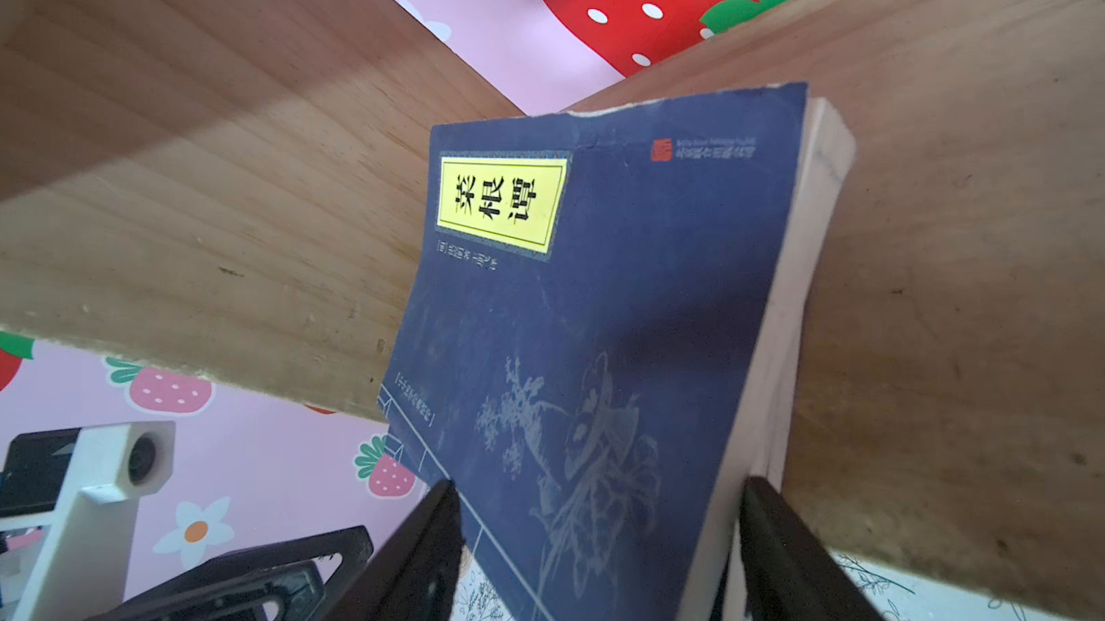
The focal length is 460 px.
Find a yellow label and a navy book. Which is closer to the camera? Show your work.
Yellow label: at (500, 195), depth ≈ 18.1 cm
Navy book: at (564, 386), depth ≈ 13.3 cm
Depths: 13.3 < 18.1
Closer: navy book
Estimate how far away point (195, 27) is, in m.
0.189
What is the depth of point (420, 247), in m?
0.251
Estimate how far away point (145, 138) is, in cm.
17.4
